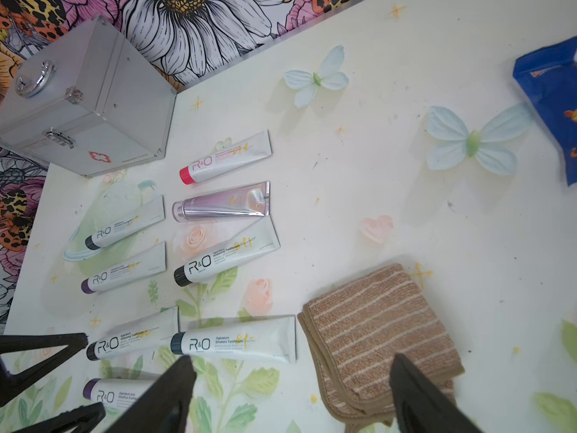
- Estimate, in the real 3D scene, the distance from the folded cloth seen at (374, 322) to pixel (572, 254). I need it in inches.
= 7.3
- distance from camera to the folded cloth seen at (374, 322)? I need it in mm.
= 249
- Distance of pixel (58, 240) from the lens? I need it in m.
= 0.564
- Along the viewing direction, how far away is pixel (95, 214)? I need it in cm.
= 53.8
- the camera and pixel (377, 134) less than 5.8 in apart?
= No.
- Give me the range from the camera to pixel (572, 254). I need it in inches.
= 8.5
